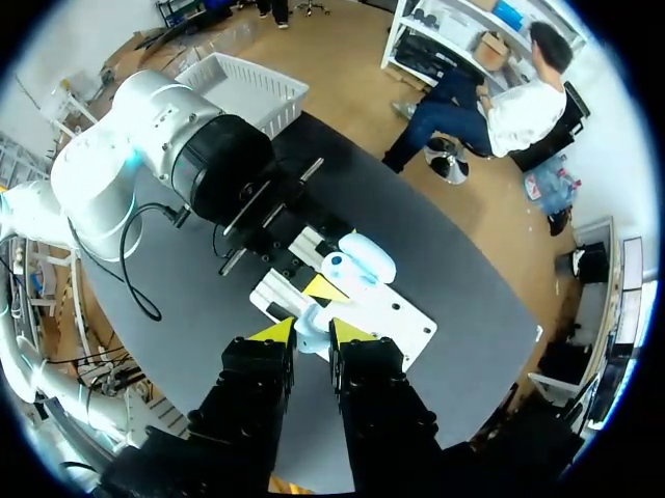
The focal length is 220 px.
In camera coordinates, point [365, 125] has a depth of one hundred thirty centimetres.
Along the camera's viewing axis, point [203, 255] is thirty-six centimetres out.
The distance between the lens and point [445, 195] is one hundred twenty-two centimetres.
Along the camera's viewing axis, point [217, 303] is thirty-four centimetres out.
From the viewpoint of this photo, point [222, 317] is thirty-four centimetres away.
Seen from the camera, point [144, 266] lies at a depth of thirty-five centimetres.
